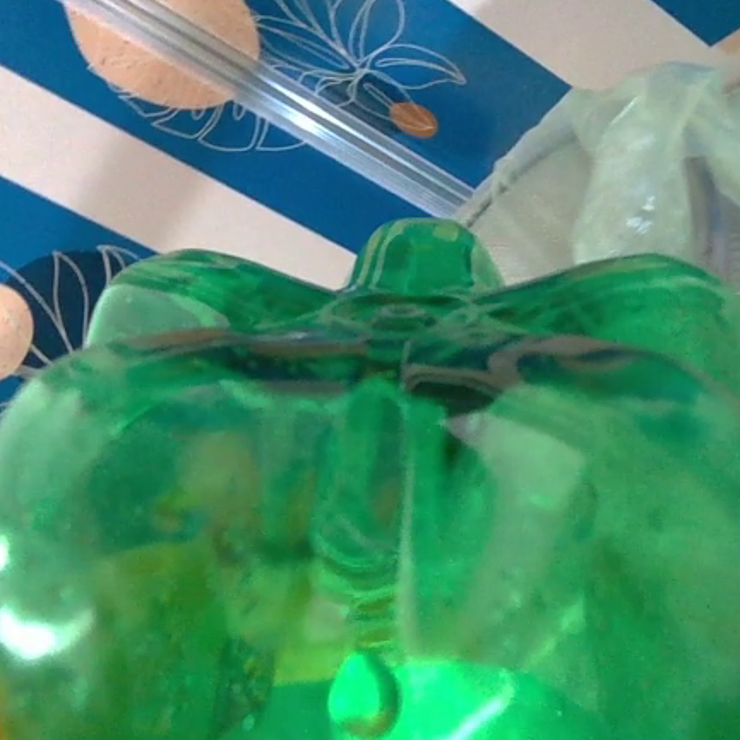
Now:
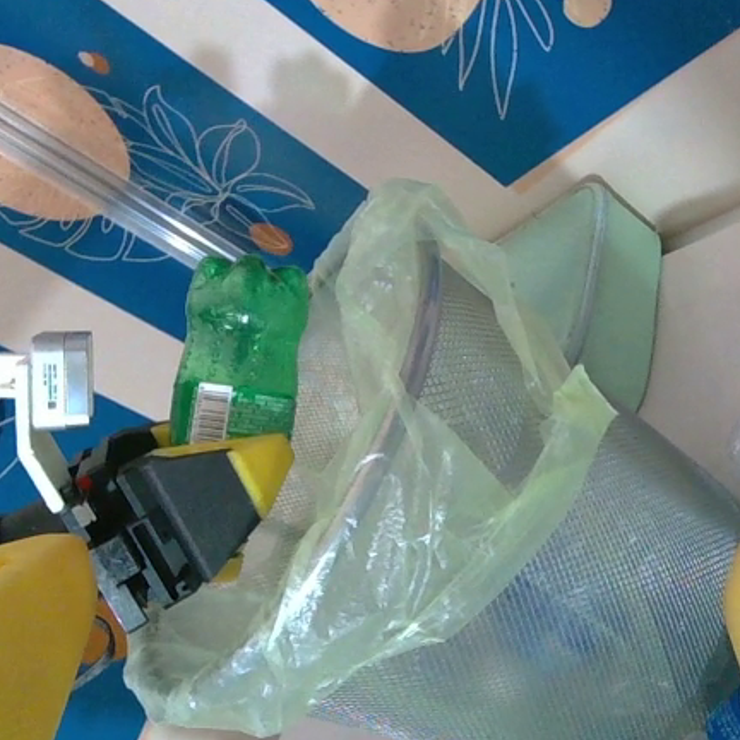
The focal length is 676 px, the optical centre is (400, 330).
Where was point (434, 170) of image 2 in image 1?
[616, 29]
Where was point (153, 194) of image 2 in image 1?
[285, 74]
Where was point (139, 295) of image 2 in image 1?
[276, 187]
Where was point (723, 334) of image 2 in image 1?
out of view
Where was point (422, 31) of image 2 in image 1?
out of view
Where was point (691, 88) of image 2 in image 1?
out of view
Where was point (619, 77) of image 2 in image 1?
out of view
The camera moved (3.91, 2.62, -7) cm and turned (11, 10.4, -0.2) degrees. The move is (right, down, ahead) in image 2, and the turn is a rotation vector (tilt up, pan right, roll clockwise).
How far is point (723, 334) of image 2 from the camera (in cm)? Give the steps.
Match in image 1: out of view, so can't triangulate
Depth by eye ≈ 51.2 cm
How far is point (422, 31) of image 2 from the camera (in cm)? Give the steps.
Match in image 1: out of view, so can't triangulate
Depth by eye ≈ 55.7 cm
